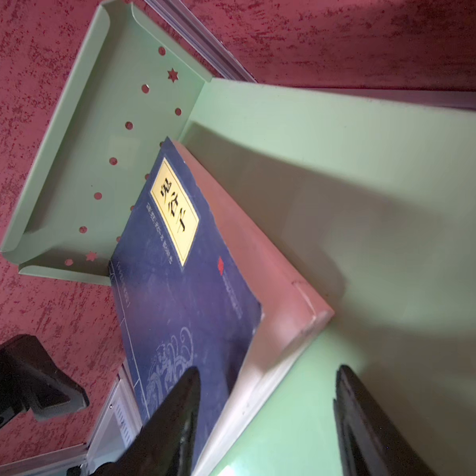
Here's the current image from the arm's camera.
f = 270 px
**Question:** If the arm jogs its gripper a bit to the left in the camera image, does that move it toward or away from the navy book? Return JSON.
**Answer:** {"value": "toward"}

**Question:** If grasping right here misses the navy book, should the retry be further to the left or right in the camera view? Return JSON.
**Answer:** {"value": "left"}

